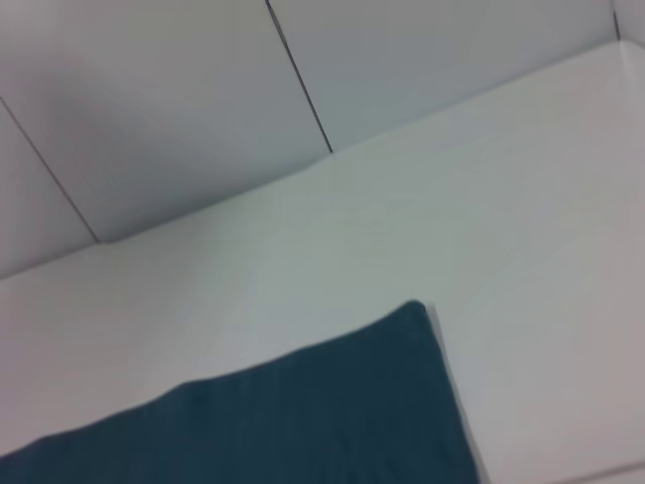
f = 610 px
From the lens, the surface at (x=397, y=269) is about 533 millimeters away.
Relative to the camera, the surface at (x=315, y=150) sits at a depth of 817 millimeters.
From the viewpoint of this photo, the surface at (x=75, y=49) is 747 millimeters away.
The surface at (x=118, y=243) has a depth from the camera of 891 millimeters.
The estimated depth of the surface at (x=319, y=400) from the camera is 429 millimeters.
